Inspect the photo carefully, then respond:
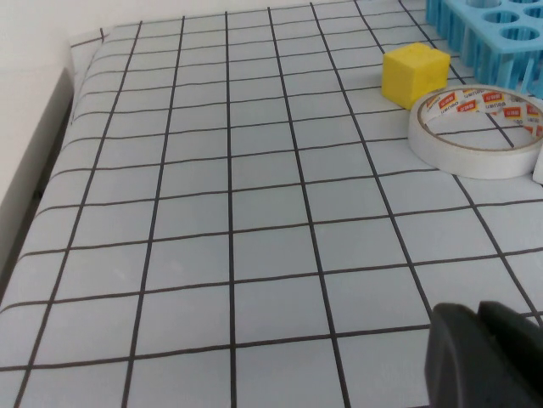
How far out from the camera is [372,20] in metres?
0.56

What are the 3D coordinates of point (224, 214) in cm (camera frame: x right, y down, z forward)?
(-3.1, 0.4, 32.8)

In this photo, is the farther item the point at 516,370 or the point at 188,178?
the point at 188,178

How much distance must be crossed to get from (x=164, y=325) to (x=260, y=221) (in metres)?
0.09

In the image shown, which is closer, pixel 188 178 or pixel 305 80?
pixel 188 178

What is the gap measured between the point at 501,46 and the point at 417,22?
19.4cm

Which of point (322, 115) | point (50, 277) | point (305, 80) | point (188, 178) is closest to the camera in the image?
point (50, 277)

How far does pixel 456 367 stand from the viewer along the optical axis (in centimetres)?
8.7

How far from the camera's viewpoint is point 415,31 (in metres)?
0.53

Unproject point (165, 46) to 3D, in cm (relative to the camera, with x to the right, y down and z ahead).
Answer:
(-11.4, -17.2, 55.0)

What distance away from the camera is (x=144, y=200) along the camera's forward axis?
345 mm

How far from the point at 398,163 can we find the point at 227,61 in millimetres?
232

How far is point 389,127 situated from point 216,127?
135mm

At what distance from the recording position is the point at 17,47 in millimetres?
629

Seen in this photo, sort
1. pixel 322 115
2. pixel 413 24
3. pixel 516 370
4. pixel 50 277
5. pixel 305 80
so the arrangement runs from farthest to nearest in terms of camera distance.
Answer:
1. pixel 413 24
2. pixel 305 80
3. pixel 322 115
4. pixel 50 277
5. pixel 516 370

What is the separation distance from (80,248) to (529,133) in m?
0.32

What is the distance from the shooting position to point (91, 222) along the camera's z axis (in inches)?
13.03

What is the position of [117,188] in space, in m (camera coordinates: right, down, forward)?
(-0.108, -0.014, 0.357)

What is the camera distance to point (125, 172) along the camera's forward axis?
0.37m

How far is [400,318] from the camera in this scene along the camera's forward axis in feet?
0.84

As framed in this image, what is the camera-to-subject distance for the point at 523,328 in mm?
98

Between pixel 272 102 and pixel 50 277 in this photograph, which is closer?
pixel 50 277

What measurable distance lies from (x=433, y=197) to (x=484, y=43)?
0.533 feet
